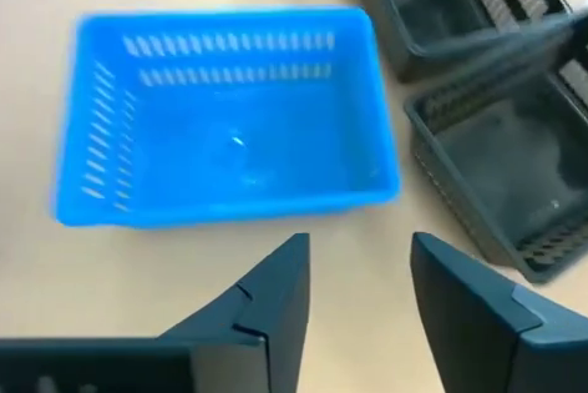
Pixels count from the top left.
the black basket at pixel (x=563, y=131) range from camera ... 10.7 in
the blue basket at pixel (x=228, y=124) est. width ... 5.7 in
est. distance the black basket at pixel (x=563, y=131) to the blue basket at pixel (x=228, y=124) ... 8.7 in
